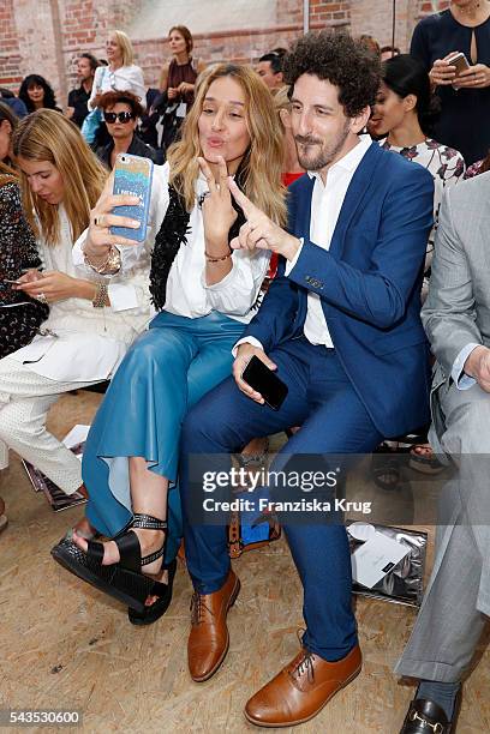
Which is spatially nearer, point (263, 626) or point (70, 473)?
point (263, 626)

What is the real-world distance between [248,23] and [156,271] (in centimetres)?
558

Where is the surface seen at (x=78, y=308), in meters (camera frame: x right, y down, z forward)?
(-0.61, -0.21, 2.52)

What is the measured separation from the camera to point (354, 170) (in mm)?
1952

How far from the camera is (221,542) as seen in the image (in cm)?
200

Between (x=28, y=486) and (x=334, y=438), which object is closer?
(x=334, y=438)

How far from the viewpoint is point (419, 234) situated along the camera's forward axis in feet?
6.11

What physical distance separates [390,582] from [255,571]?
458 mm

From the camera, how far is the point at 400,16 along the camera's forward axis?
606 centimetres

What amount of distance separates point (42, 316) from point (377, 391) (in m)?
1.34

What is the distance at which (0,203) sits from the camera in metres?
2.47

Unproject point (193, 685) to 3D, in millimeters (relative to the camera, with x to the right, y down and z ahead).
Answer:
(-138, 863, 1844)

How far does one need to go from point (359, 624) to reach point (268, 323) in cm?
94

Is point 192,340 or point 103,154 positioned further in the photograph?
point 103,154

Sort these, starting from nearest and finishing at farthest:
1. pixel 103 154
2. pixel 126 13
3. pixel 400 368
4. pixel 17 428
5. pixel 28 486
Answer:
pixel 400 368
pixel 17 428
pixel 28 486
pixel 103 154
pixel 126 13

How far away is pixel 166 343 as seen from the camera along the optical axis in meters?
2.06

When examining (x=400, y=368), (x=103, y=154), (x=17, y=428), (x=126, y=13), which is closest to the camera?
(x=400, y=368)

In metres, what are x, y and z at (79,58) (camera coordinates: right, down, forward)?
(-1.83, -3.43, 7.55)

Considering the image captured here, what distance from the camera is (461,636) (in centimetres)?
159

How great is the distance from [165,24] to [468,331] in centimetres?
666

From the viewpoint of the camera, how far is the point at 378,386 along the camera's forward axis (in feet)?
6.14

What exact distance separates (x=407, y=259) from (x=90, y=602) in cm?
144

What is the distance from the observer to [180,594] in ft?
7.25
